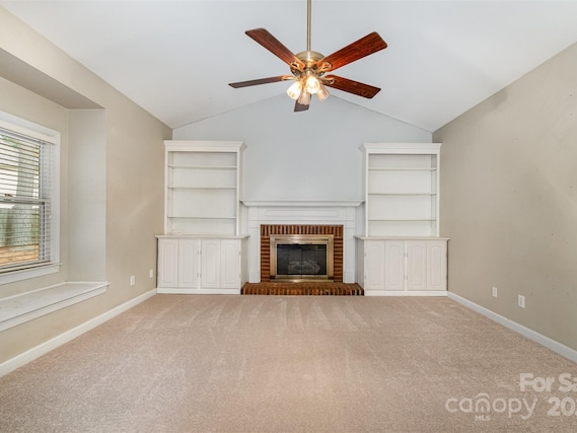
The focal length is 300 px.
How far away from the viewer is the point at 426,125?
15.1ft

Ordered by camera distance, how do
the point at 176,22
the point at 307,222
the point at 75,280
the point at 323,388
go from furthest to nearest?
the point at 307,222
the point at 75,280
the point at 176,22
the point at 323,388

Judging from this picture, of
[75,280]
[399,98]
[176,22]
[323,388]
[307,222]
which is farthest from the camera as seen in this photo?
[307,222]

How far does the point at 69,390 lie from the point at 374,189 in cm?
428

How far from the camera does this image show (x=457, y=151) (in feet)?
13.3

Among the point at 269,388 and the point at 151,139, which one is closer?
the point at 269,388

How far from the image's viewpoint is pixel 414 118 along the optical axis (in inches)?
178

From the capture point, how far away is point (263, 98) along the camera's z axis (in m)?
4.86

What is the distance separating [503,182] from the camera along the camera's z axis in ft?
10.3

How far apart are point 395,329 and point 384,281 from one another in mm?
1358

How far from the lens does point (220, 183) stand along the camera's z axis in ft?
16.2

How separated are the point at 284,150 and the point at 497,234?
3.15 m

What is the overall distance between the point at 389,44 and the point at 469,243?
2570 mm

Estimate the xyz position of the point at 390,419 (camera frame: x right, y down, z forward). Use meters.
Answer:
(0.58, 1.14, 1.67)

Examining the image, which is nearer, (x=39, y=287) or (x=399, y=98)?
(x=39, y=287)

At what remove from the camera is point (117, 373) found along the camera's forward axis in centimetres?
222

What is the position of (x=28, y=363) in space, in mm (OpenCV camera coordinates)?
(-1995, 1133, 2412)

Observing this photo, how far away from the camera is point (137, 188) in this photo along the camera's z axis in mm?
3926

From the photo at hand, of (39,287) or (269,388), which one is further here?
(39,287)

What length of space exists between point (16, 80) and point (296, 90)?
93.4 inches

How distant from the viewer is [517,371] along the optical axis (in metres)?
2.16

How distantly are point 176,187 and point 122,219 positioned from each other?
4.34ft

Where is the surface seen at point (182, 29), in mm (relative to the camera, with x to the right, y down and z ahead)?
(-964, -1699, 2795)
